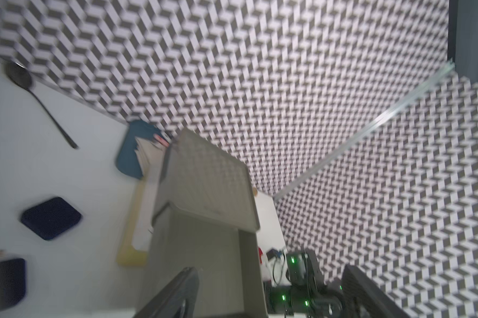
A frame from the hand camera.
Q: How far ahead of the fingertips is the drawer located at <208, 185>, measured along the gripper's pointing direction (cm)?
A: 25.1 cm
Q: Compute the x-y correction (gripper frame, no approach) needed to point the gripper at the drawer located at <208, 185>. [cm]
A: left by 10.6 cm and down by 10.9 cm
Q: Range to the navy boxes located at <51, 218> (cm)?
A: 30.9 cm
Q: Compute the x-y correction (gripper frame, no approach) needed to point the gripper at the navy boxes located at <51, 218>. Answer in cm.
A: left by 36.0 cm and down by 12.3 cm
